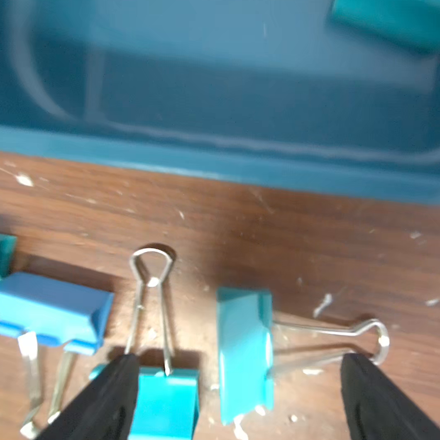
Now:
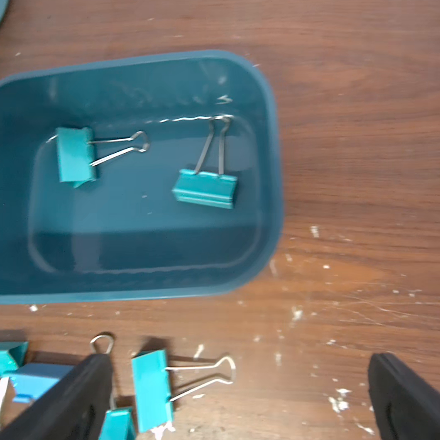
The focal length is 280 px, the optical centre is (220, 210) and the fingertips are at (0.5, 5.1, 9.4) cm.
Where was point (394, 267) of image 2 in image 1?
out of view
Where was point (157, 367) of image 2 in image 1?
[255, 323]
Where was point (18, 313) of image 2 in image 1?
out of view
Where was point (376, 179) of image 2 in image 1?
out of view
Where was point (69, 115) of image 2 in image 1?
out of view
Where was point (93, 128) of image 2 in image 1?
out of view
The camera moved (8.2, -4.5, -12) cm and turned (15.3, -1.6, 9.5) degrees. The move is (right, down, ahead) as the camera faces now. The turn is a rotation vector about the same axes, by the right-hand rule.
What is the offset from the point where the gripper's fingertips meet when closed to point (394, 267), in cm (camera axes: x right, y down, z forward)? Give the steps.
In image 1: out of view, so can't triangulate
Estimated depth ≈ 23.8 cm
Right of the camera ≈ 14.8 cm
Down from the camera ≈ 4.5 cm
Offset = (right, down, depth) − fingertips = (14.8, 4.5, 23.8) − (0.5, 5.1, 9.4) = (14.3, -0.6, 14.4) cm
If I closed now, would that point be between the fingertips? no
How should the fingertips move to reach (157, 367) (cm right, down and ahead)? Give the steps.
In image 1: (255, 323)
Lens distortion: small
Corrected for the turn = (255, 323) rotated by (-15.3, 1.6, -9.5) degrees = (297, 414)
Disparity in x = 297 − 157 = 140 px
Pixels from centre = 297 − 220 = 77 px
Depth = (focal length × move right − pixels from centre × move ahead) ÷ disparity = (280 × 8.2 − 77 × (-12)) ÷ 140 = (2296 − (-924)) ÷ 140 = 3220 ÷ 140 = 23.0 cm
Right of the camera ≈ -5.2 cm
Down from the camera ≈ 12.0 cm
Offset = (right, down, depth) − fingertips = (-5.2, 12.0, 23.0) − (0.5, 5.1, 9.4) = (-5.7, 6.9, 13.6) cm
If I closed now, would that point be between the fingertips? no
